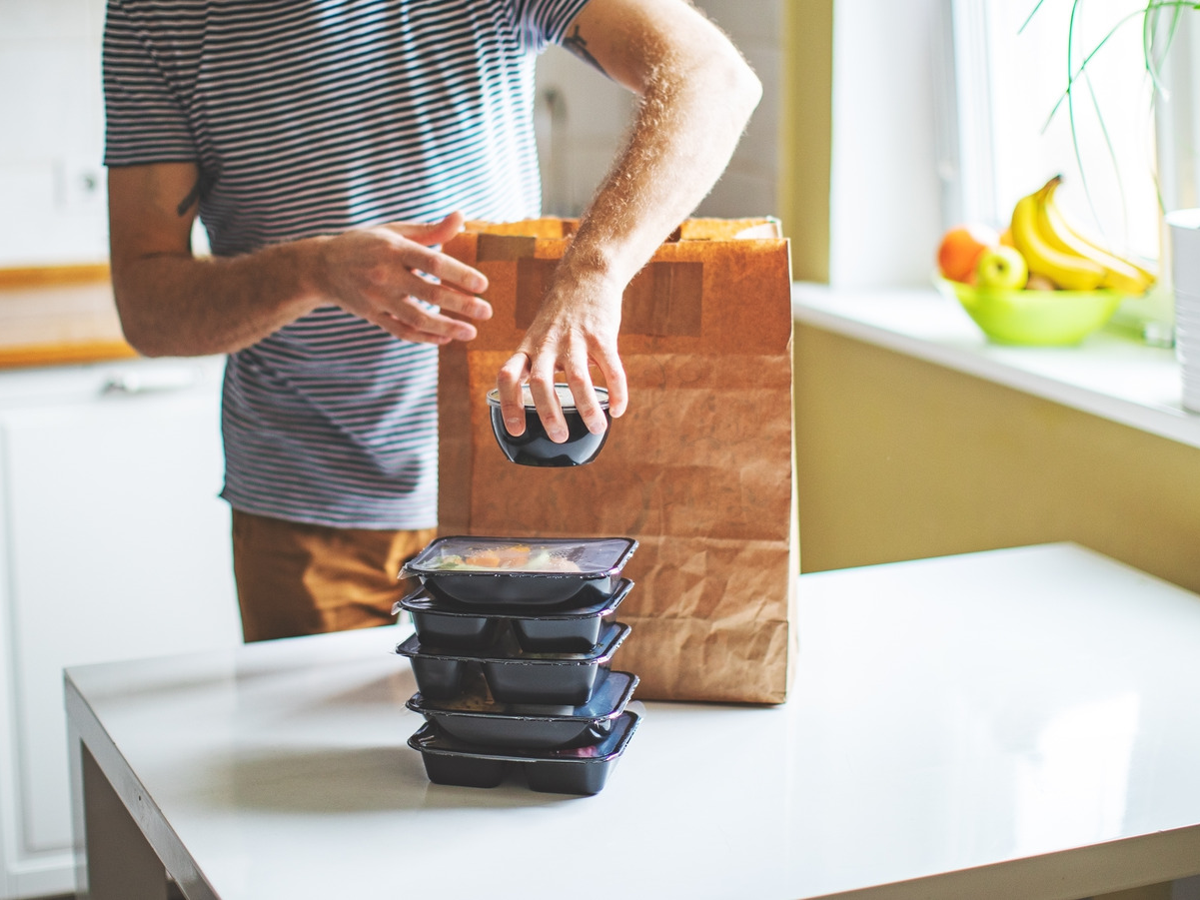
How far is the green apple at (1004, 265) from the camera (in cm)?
171.8
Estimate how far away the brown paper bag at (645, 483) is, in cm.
103.0
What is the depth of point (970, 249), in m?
1.83
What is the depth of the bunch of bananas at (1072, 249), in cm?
173.8
